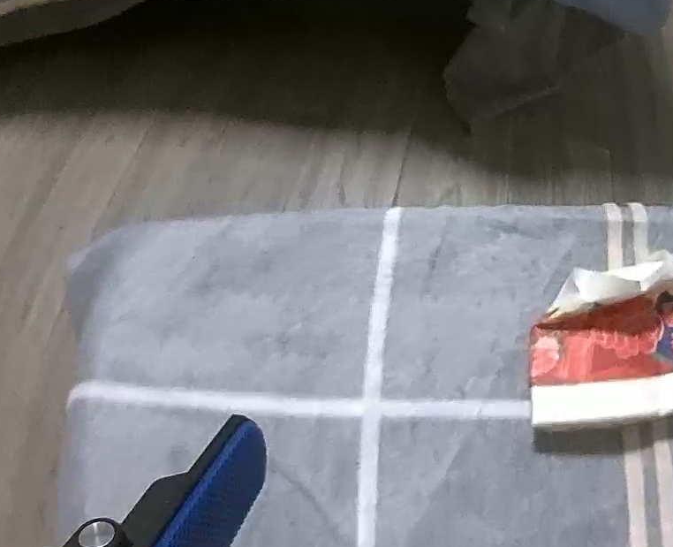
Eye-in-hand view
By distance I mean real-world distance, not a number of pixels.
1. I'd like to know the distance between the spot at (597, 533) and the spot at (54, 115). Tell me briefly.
Estimated: 34.5 in.
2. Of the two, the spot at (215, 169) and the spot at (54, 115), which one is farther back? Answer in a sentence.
The farther one is the spot at (54, 115).
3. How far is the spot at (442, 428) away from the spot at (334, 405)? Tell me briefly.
About 1.9 in, straight-line.
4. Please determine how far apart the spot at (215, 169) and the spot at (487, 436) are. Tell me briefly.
Best guess: 20.0 in.
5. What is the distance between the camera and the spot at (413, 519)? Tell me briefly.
Roughly 8.2 in.
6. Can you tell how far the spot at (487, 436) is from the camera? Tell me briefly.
Somewhere near 8.6 in.
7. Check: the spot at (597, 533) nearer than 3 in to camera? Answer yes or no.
No.
